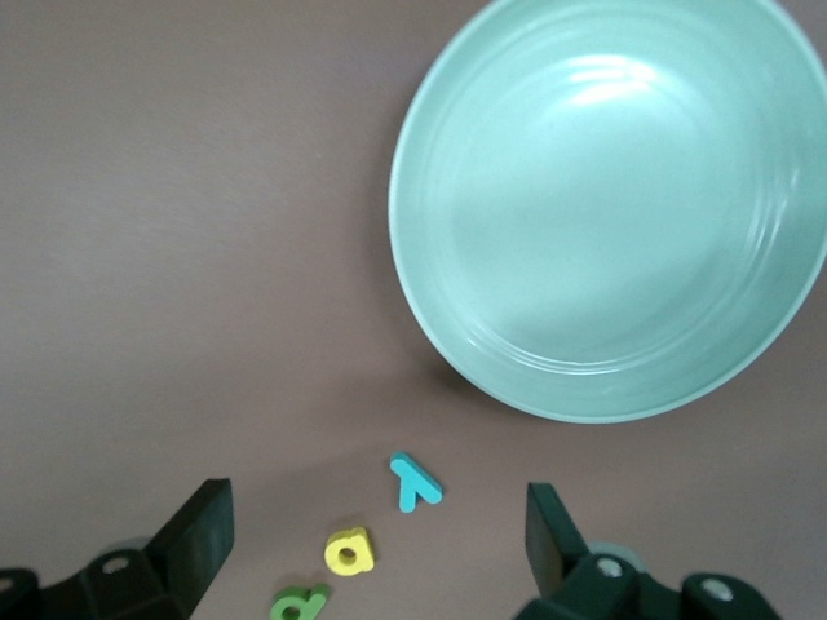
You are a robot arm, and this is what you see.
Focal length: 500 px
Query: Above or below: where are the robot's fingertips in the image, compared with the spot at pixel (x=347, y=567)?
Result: above
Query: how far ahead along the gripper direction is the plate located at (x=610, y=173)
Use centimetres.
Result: 8.1 centimetres
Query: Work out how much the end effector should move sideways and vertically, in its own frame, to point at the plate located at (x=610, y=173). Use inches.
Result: 4.0 inches to the right, 4.5 inches up
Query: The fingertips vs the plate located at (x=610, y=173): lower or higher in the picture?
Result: lower
